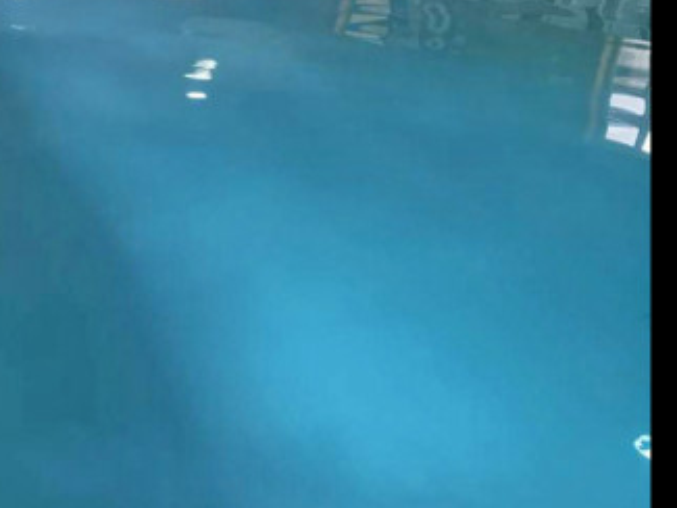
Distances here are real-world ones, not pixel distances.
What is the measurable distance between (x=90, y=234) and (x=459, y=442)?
3.05 ft

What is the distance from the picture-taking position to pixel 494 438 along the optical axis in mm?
1653

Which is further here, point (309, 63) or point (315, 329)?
point (309, 63)

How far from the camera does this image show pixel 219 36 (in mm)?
3652

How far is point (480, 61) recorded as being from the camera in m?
3.68

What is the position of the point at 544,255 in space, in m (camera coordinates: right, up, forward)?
(0.44, 0.00, 2.24)

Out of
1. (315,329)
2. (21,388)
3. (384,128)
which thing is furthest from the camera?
(384,128)

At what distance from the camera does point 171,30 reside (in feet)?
12.1

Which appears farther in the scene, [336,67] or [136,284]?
[336,67]

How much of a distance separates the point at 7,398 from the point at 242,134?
4.41 ft

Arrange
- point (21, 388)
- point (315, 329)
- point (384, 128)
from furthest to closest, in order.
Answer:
point (384, 128)
point (315, 329)
point (21, 388)

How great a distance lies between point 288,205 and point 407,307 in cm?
50

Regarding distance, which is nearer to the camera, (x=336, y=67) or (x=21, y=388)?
(x=21, y=388)

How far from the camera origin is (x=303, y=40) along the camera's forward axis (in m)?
3.71

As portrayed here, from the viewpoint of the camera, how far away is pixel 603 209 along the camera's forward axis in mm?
2485

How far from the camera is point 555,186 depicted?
261 centimetres

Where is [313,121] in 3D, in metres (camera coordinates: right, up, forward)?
(-0.07, 0.38, 2.89)

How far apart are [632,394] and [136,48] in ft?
7.24

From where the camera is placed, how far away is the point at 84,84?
9.80ft

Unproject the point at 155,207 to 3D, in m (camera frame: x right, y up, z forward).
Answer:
(-0.43, 0.11, 2.30)

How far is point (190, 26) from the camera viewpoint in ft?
12.4

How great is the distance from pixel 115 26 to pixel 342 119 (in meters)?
1.21

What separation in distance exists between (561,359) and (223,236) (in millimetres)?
758
